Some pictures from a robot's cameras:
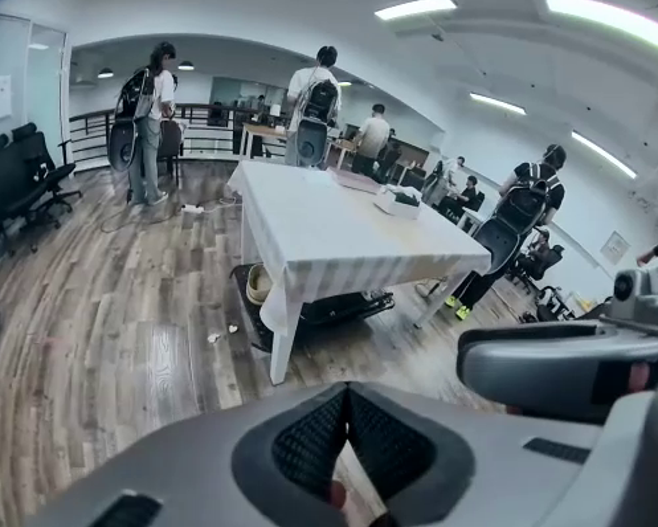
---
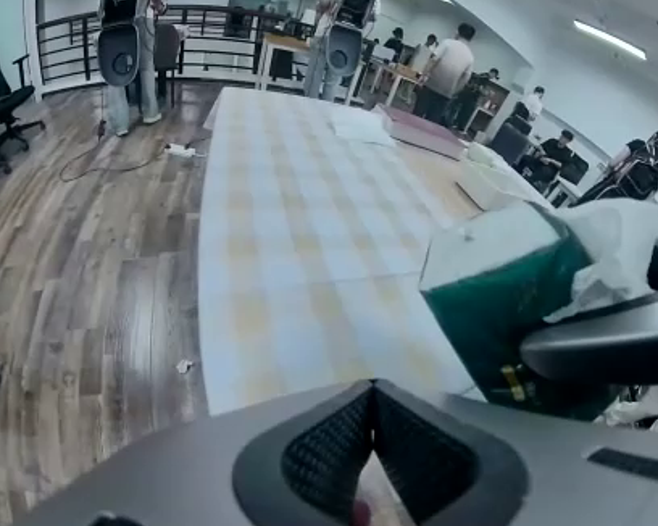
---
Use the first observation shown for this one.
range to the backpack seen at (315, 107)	64.6 inches
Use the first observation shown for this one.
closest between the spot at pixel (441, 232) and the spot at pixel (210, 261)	The spot at pixel (441, 232)
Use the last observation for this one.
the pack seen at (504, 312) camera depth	3.7 inches
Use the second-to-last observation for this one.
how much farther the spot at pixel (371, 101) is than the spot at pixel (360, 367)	126.0 inches
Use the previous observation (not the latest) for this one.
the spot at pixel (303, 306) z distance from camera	39.5 inches
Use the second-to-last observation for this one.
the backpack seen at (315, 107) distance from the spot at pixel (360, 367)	84.2 inches
